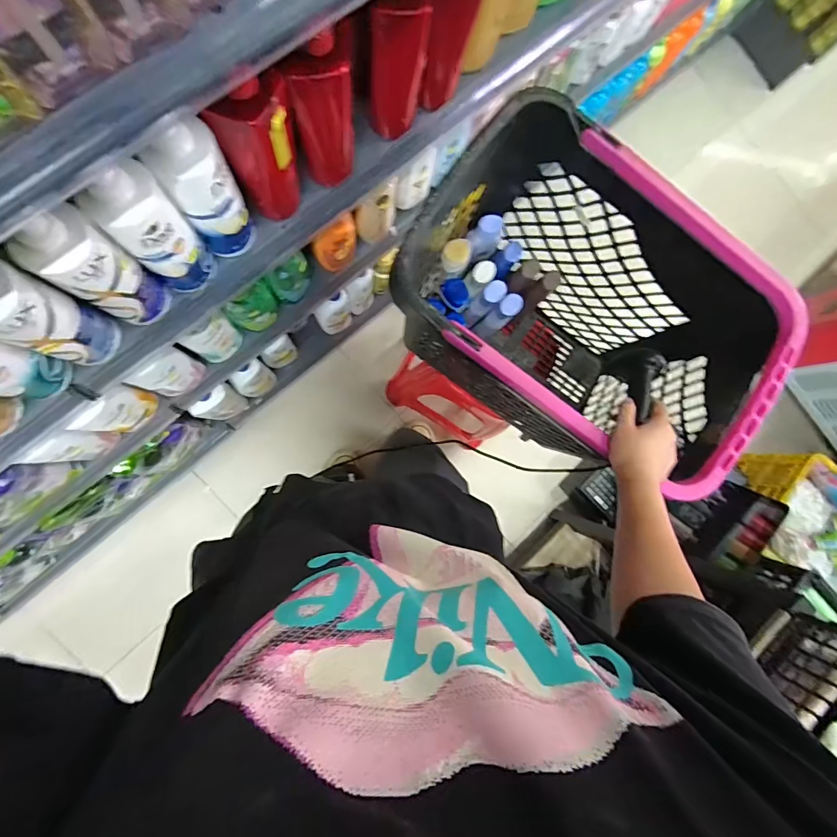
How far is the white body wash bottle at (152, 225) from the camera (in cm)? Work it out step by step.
Opposite edges: (98, 175), (206, 284)
True size ≈ 18.5 cm
Size in pixels = √((206 − 98)² + (284 − 175)²) = 153 px
Focal length ≈ 430 px
Depth = focal length × true size / size in pixels = 430 × 18.5 / 153 = 52.0 cm
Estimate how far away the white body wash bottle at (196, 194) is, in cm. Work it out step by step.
Opposite edges: (163, 129), (252, 243)
True size ≈ 17.8 cm
Size in pixels = √((252 − 163)² + (243 − 129)²) = 145 px
Depth = focal length × true size / size in pixels = 430 × 17.8 / 145 = 52.8 cm
